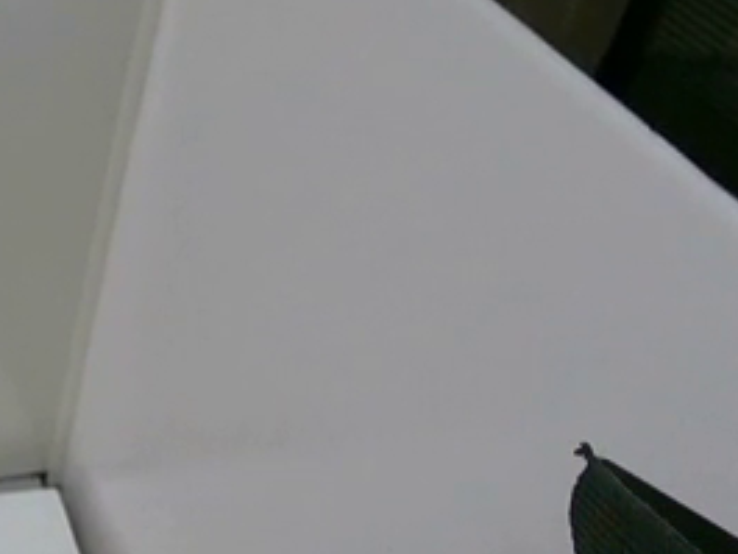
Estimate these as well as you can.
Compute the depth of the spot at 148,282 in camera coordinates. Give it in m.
Approximately 0.718m.
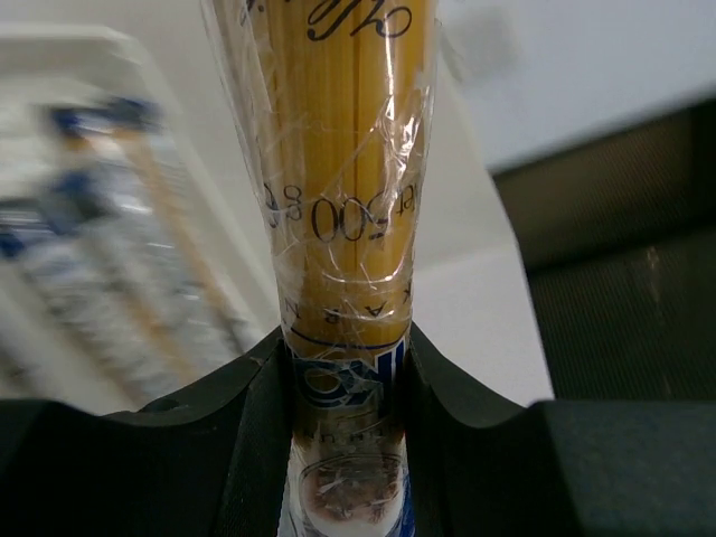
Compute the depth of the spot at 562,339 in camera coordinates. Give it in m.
Approximately 2.397m.
